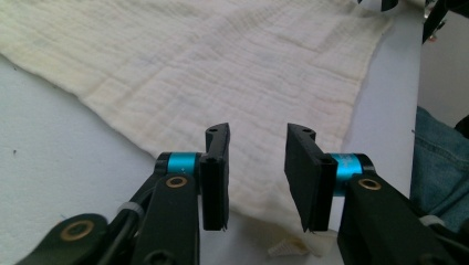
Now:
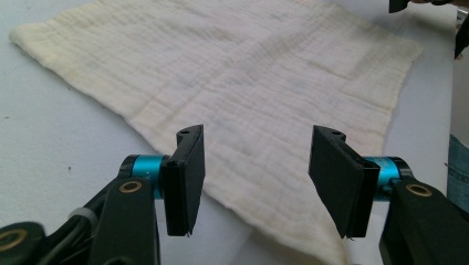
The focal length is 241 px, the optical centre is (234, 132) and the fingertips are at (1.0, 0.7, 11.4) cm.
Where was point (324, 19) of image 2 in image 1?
out of view
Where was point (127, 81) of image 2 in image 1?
[82, 59]
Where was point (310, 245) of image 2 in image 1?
[276, 214]
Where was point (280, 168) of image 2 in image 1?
[246, 140]
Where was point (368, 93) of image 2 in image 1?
[338, 65]
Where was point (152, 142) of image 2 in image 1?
[108, 120]
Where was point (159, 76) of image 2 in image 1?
[118, 53]
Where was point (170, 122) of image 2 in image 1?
[129, 99]
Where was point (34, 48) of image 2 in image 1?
out of view
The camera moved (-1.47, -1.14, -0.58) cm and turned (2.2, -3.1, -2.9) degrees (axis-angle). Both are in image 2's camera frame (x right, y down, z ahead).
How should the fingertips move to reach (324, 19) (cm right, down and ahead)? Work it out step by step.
In image 1: out of view, so can't triangulate
Estimated depth ≈ 29.5 cm
Right of the camera ≈ 11.1 cm
Down from the camera ≈ -14.0 cm
Offset = (right, down, depth) − fingertips = (11.1, -14.0, 29.5) − (1.0, 0.7, 11.4) = (10.1, -14.7, 18.1) cm
Between the fingers? no
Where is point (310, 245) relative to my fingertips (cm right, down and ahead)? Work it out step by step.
In image 1: (276, 214)
Lens distortion: small
Without the rotation = (276, 214) rotated by (-2.2, 3.1, 2.9) degrees = (286, 228)
Parallax in x = 286 − 310 = -24 px
Pixels from centre = 286 − 234 = 52 px
Depth = (focal length × move right − pixels from centre × move ahead) ÷ parallax = (241 × (-1.47) − 52 × (-0.58)) ÷ (-24) = (-354.27 − (-30.16)) ÷ (-24) = -324.11 ÷ (-24) = 13.5 cm
Right of the camera = (x − centre x) × depth ÷ focal length = (310 − 234) × 13.5 ÷ 241 = 4.3 cm
Down from the camera = (y − centre y) × depth ÷ focal length = (245 − 132) × 13.5 ÷ 241 = 6.3 cm
Offset = (right, down, depth) − fingertips = (4.3, 6.3, 13.5) − (1.0, 0.7, 11.4) = (3.3, 5.6, 2.1) cm
Between the fingers? no
